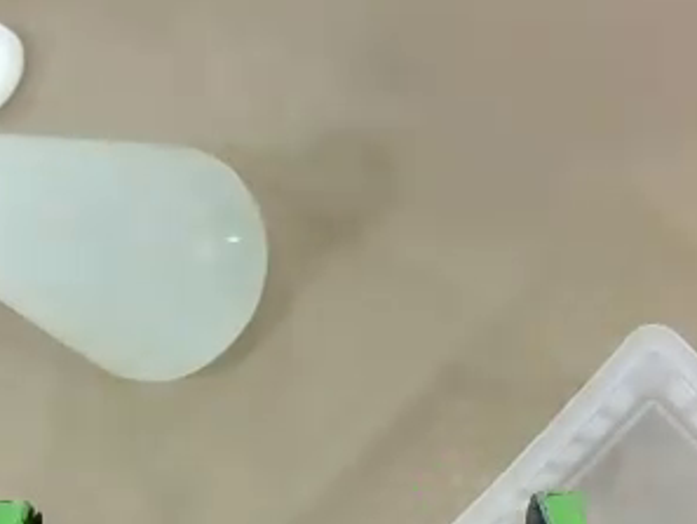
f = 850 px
Query: Need to know the nearer one: the surface at x=576, y=156 or the empty frosted conical flask at x=62, y=238.
Result: the empty frosted conical flask at x=62, y=238
Query: How far is the surface at x=303, y=431 away from the empty frosted conical flask at x=62, y=238?
Result: 13.3 cm
Query: What's the z-distance of the surface at x=303, y=431 from the camera?
Result: 34.3 cm
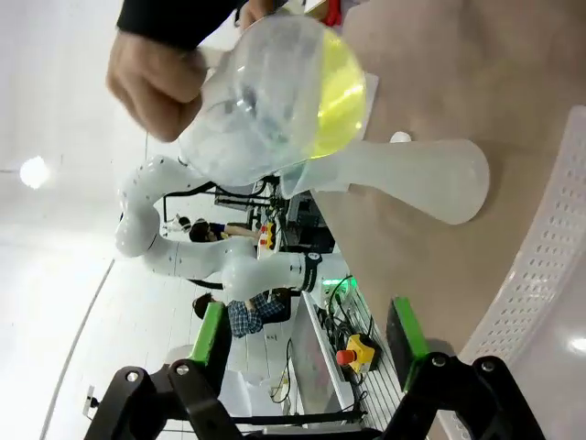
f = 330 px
Query: Need to know the nearer one: the flask at x=426, y=179 or the surface at x=59, y=247.
Result: the flask at x=426, y=179
Query: How far is the surface at x=485, y=187 away from the flask at x=426, y=179?
Result: 7.5 cm
Query: What's the z-distance of the surface at x=190, y=320 from the camera?
Result: 308.3 cm
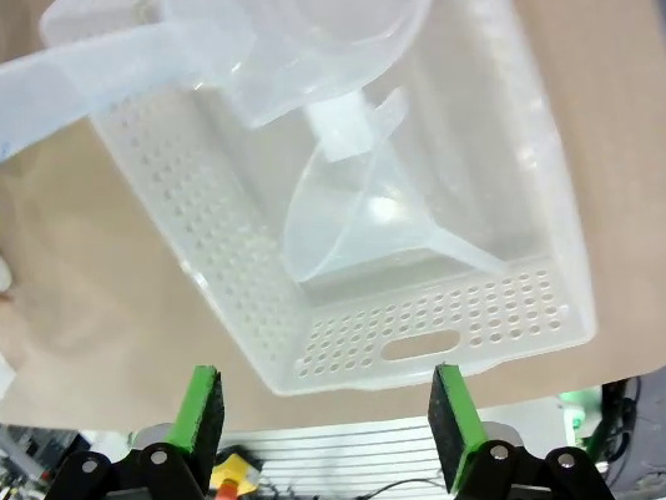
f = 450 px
Query: Need to know the nearer one: the surface at x=271, y=403 or the surface at x=487, y=105.
Result: the surface at x=487, y=105
Query: How far is the surface at x=487, y=105 away from the surface at x=271, y=403?
Result: 34.2 cm
Query: What's the z-distance of the surface at x=105, y=348 from the camera?
Result: 45.8 cm
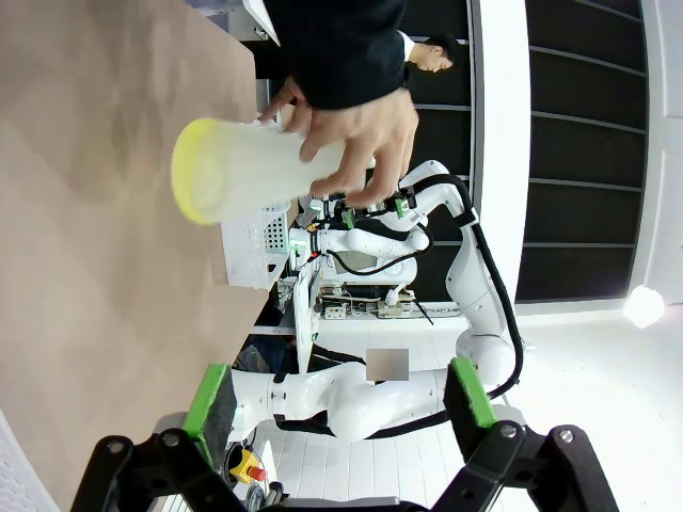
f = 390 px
Query: Need to know the nearer one: the surface at x=566, y=445 or the surface at x=400, y=328.
Result: the surface at x=566, y=445
Query: How far is the surface at x=228, y=104 away from the surface at x=400, y=328?
Result: 440.2 cm
Query: What's the z-distance of the surface at x=556, y=390 from the camera?
Result: 346.1 cm
